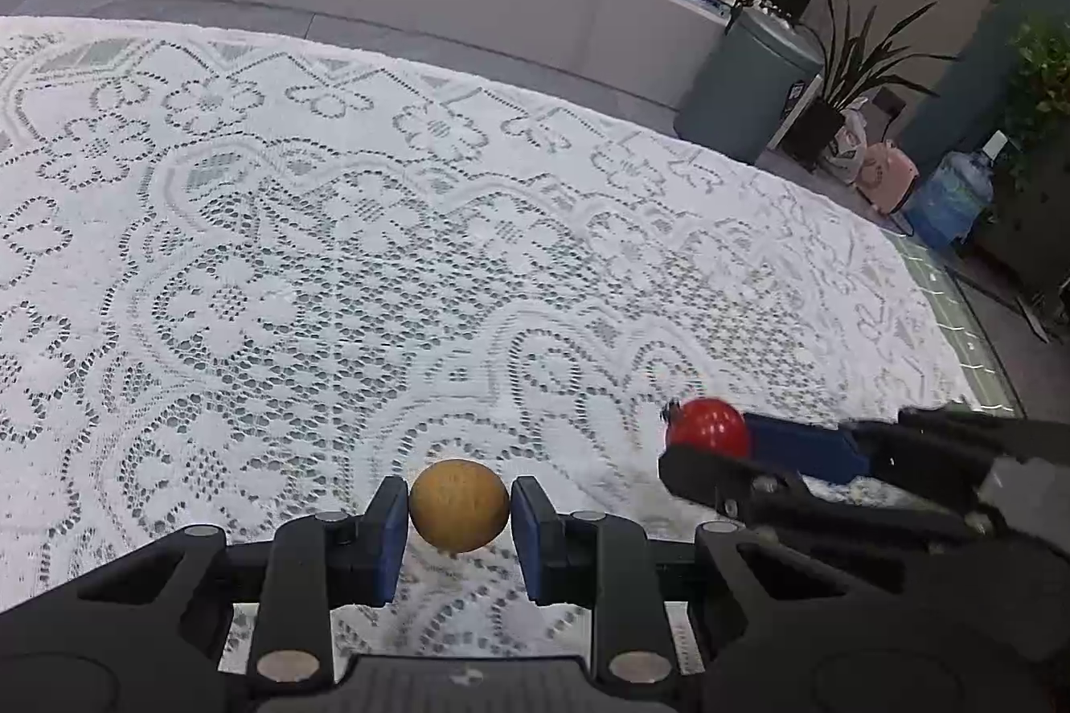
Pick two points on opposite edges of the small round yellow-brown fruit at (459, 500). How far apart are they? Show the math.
Physical size ≈ 2.4 cm
Endpoints: (459, 459), (459, 552)
Apparent size = 552 − 459 = 93 px
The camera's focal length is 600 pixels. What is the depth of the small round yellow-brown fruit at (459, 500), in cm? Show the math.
Depth = focal length × physical size ÷ apparent size = 600 × 2.4 ÷ 93 = 15.5 cm
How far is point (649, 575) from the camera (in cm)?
8.2
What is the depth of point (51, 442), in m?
0.174
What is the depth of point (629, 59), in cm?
142.6
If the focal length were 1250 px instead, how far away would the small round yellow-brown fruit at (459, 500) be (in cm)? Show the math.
Depth = focal length × physical size ÷ apparent size = 1250 × 2.4 ÷ 93 = 32.3 cm
